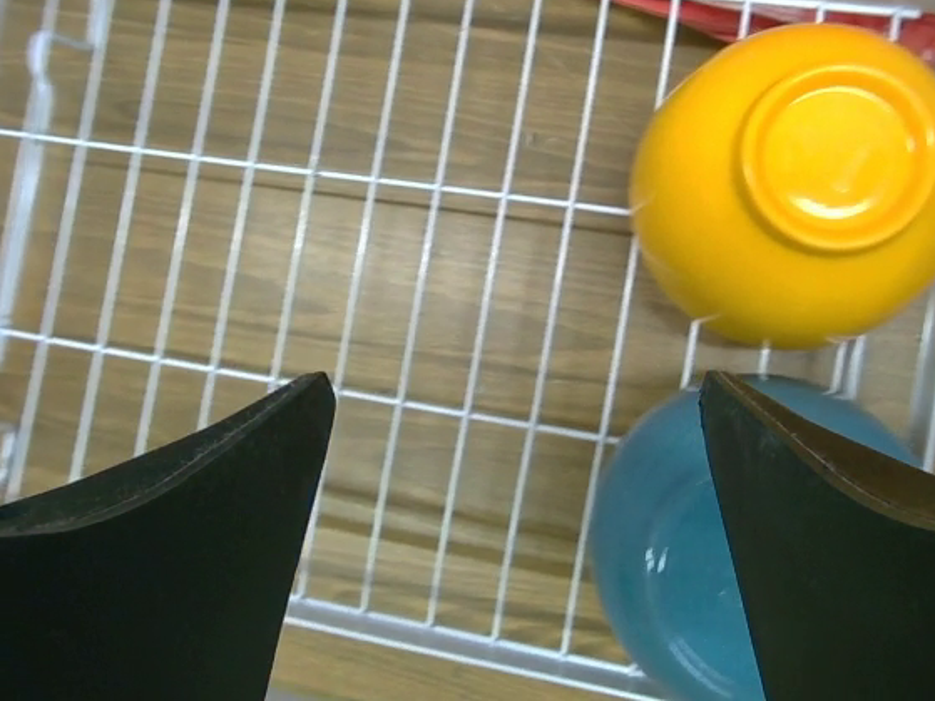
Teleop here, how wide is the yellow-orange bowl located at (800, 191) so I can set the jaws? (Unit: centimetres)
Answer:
10.2 centimetres
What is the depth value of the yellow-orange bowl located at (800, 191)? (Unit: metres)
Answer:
0.179 metres
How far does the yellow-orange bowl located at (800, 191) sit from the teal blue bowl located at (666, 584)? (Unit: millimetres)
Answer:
119 millimetres
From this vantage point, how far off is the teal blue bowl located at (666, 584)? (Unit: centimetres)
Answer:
19.2 centimetres
